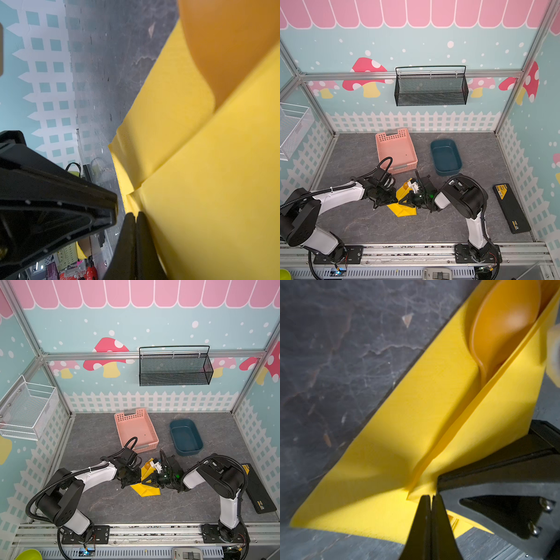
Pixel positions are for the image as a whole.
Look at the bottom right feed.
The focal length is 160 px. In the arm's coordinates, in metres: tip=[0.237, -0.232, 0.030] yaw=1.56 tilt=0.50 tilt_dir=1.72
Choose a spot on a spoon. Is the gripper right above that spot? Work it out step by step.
Spoon: at (506, 321)
Spot straight below the gripper: (418, 487)
Gap right in the image ≈ 0.052 m
Gap up in the image ≈ 0.095 m
Image right, in the arm's axes = (cos(yaw), sin(yaw)) = (cos(1.56), sin(1.56)) = (0.011, 1.000)
Image up, in the arm's axes = (-sin(yaw), cos(yaw)) = (-1.000, 0.011)
Move = gap right · image right + gap up · image up = 0.052 · (0.011, 1.000) + 0.095 · (-1.000, 0.011) = (-0.094, 0.053) m
Goal = tip + move = (0.237, -0.232) + (-0.094, 0.053) = (0.143, -0.179) m
Distance to move = √((-0.094)² + 0.053²) = 0.108 m
Lined up (within 0.02 m)? 0.108 ≥ 0.02, so no
